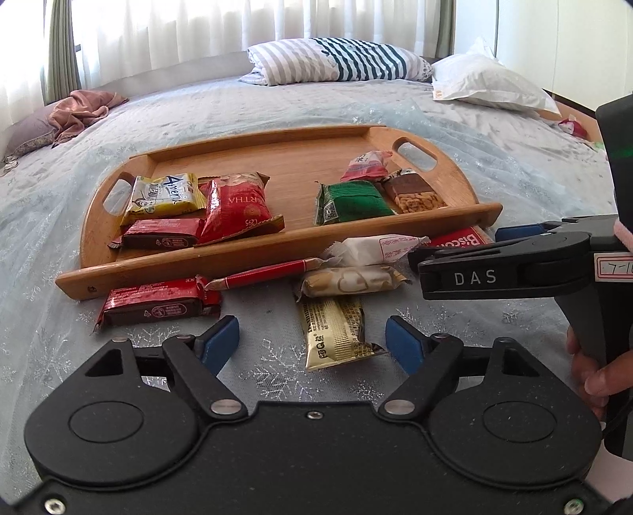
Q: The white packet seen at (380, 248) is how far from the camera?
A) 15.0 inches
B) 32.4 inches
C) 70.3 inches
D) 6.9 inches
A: D) 6.9 inches
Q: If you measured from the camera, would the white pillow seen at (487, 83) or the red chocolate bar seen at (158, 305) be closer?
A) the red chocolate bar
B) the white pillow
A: A) the red chocolate bar
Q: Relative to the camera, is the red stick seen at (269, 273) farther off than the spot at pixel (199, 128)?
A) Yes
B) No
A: B) No
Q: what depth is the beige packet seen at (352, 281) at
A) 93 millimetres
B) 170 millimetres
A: B) 170 millimetres
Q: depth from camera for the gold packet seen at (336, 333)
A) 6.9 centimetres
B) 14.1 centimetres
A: B) 14.1 centimetres
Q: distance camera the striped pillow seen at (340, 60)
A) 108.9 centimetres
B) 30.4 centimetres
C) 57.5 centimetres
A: A) 108.9 centimetres
